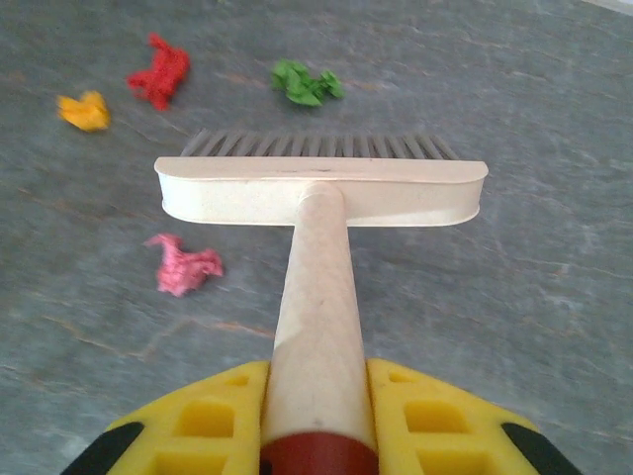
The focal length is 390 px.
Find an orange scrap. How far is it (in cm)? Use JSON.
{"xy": [85, 111], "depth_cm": 37.6}
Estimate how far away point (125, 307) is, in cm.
30.8
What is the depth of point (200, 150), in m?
0.20
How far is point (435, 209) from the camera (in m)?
0.18
